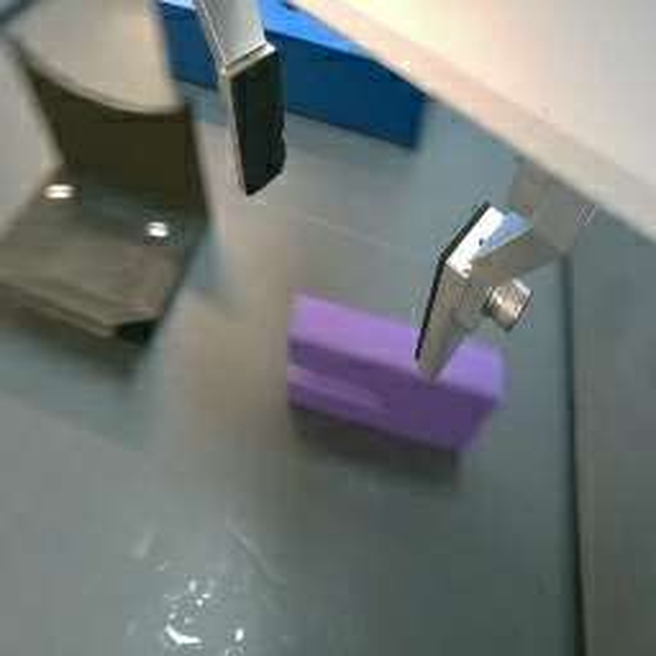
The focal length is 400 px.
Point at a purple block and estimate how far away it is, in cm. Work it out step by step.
Location: (354, 365)
Edge pixels: (290, 348), (494, 406)
Size in pixels = √((494 − 290)² + (406 − 348)²) = 212 px
Physical size ≈ 9.7 cm
Distance = focal length × physical size / size in pixels = 400 × 9.7 / 212 = 18.3 cm
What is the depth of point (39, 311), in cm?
24.3
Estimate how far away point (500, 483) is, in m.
0.217
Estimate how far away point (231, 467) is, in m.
0.211
